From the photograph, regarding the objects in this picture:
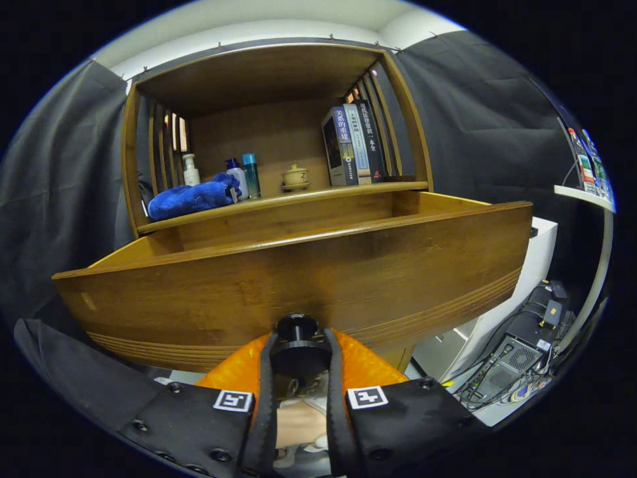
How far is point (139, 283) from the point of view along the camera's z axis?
111mm

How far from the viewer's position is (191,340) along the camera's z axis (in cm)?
12.9

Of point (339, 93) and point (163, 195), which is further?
point (339, 93)

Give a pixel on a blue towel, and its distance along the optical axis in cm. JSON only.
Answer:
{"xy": [189, 199], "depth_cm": 35.2}

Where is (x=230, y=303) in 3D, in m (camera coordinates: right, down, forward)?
(-0.057, 0.048, 0.127)

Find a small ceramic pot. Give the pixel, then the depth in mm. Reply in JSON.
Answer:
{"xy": [295, 178], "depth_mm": 597}

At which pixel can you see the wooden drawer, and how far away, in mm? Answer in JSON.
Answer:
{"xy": [295, 271], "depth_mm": 130}

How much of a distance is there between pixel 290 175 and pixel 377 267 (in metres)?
0.52

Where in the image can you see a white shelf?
(584,194)

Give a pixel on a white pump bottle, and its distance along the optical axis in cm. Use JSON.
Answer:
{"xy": [191, 169], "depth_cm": 52.7}

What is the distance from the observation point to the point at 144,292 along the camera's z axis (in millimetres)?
114

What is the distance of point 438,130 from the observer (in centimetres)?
108.5

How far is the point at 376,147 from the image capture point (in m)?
0.51

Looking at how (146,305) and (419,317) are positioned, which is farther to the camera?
(419,317)

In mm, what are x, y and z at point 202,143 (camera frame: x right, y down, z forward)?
(-388, -383, 602)

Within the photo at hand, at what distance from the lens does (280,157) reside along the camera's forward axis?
664 mm

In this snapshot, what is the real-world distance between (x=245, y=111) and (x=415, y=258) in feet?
2.50

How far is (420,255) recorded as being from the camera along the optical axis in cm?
14.4

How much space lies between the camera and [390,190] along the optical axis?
1.181 feet

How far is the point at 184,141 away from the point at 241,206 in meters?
0.47

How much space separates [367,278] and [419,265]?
0.140 ft

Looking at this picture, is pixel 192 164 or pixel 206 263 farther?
pixel 192 164
